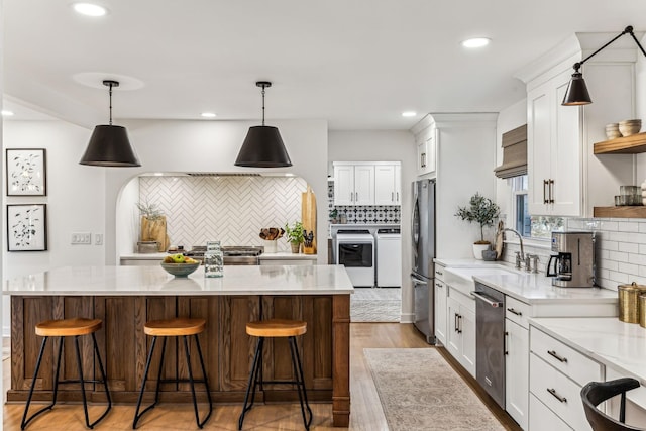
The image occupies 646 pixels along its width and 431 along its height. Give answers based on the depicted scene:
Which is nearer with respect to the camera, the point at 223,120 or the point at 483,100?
the point at 483,100

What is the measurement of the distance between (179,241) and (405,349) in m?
3.13

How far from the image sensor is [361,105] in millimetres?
4938

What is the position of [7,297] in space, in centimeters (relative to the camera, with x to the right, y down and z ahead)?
(-286, 74, 468)

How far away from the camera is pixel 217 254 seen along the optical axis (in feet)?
13.1

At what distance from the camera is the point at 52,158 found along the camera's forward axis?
18.7 ft

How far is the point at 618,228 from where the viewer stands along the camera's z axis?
321cm

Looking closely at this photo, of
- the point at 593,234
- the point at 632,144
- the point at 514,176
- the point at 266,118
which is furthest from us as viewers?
the point at 266,118

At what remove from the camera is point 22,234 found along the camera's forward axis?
570 cm

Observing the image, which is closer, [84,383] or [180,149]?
[84,383]

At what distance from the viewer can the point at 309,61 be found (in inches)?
138

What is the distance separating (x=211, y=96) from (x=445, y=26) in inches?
93.1

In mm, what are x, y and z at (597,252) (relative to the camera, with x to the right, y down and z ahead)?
(1824, 249, 3441)

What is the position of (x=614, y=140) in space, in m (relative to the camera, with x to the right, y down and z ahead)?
(1.59, -0.41, 2.82)

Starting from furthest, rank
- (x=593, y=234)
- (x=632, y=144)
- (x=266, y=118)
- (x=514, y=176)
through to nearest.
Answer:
(x=266, y=118)
(x=514, y=176)
(x=593, y=234)
(x=632, y=144)

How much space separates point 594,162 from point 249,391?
2.67 metres

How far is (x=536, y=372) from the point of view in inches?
114

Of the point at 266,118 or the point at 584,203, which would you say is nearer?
the point at 584,203

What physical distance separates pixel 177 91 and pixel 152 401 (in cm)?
247

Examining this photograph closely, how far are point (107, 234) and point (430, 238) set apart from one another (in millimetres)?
3529

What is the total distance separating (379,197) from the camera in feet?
29.4

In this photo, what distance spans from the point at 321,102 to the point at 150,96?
59.9 inches

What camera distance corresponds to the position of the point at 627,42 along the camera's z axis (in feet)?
9.86
